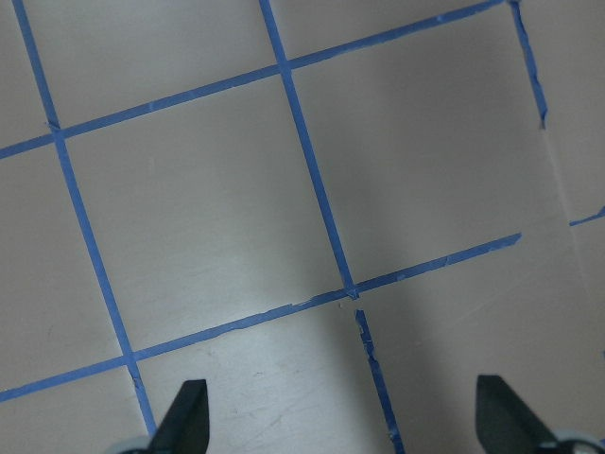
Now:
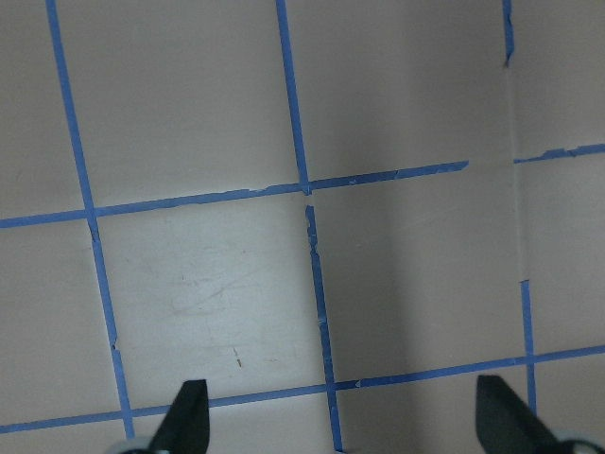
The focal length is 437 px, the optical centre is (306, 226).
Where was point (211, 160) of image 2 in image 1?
[247, 280]
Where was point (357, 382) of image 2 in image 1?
out of view
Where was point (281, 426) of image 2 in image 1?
out of view
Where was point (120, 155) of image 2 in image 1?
[152, 292]
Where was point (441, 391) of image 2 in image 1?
out of view
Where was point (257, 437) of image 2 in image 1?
out of view
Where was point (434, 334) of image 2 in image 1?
hidden
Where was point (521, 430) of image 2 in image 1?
on the gripper
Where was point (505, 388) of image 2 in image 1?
on the gripper
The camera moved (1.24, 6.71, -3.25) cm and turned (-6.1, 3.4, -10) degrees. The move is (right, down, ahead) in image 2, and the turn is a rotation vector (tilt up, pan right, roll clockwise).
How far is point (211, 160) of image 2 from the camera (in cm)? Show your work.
Match in image 1: (247, 280)
Lens distortion: small
Corrected for the turn = (247, 280) rotated by (6.1, -3.4, 10) degrees = (216, 220)
Disparity in y = 220 - 160 = 60 px
Pixels from centre = 220 - 226 = -6 px
Depth = (focal length * move down - pixels from centre * move ahead) / disparity = (437 * 6.71 - (-6) * (-3.25)) / 60 = (2932.27 - 19.5) / 60 = 2912.77 / 60 = 48.5 cm
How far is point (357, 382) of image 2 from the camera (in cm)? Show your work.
Match in image 1: out of view, so can't triangulate
Depth ~ 52.1 cm
